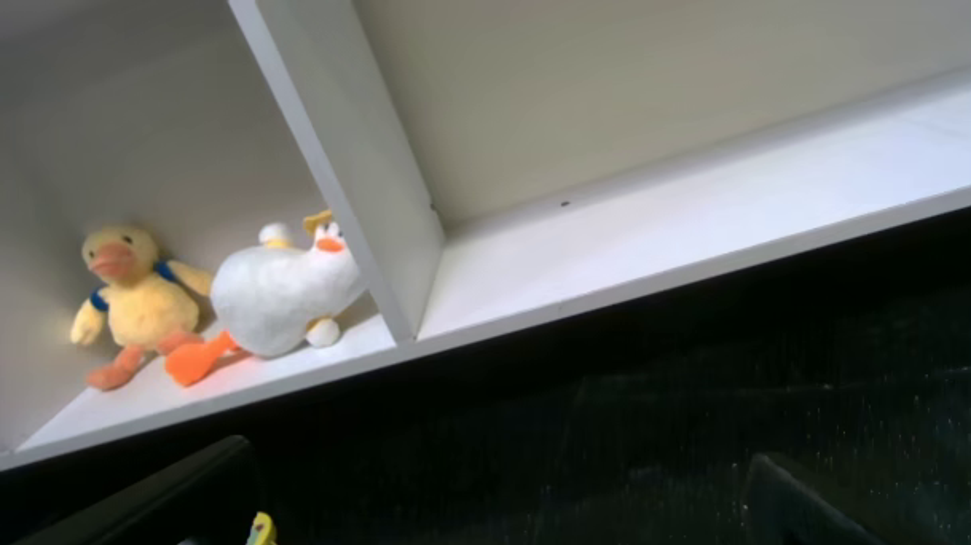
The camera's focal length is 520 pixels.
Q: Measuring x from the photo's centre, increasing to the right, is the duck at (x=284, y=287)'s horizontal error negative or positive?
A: negative
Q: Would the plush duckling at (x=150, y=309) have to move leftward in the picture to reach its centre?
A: no
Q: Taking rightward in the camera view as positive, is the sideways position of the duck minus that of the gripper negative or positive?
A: negative
